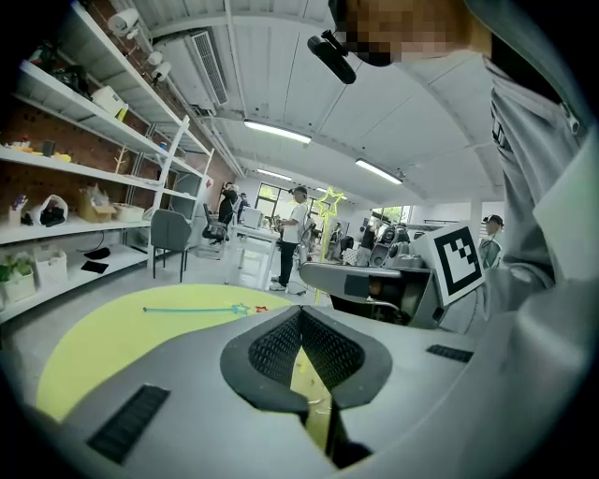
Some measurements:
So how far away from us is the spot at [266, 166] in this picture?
477 cm.
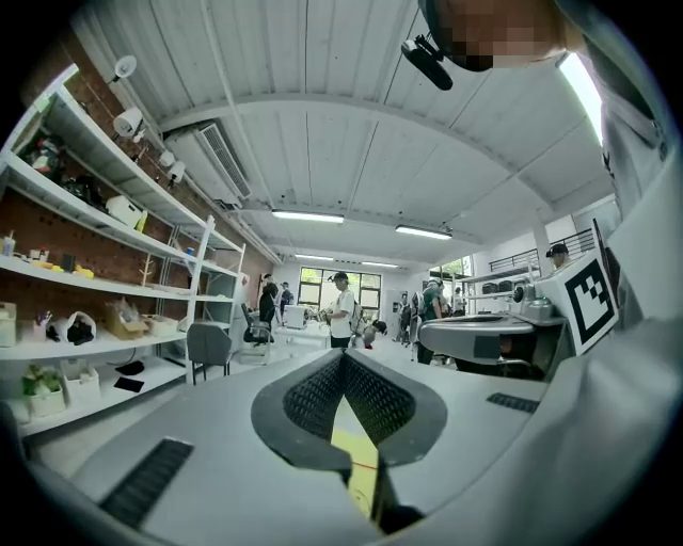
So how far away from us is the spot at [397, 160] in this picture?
189 cm.
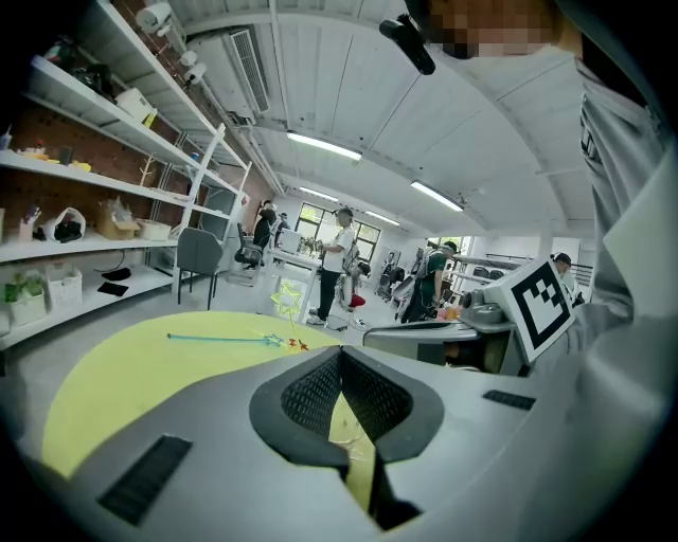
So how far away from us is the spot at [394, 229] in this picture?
520 cm.
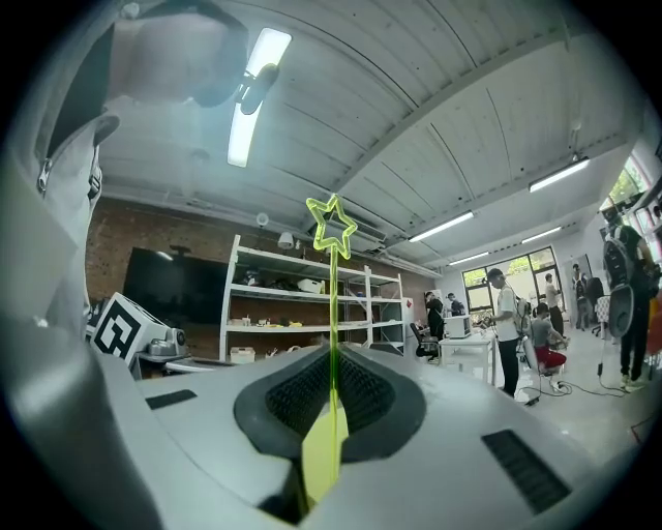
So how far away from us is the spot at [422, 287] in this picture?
543 cm.
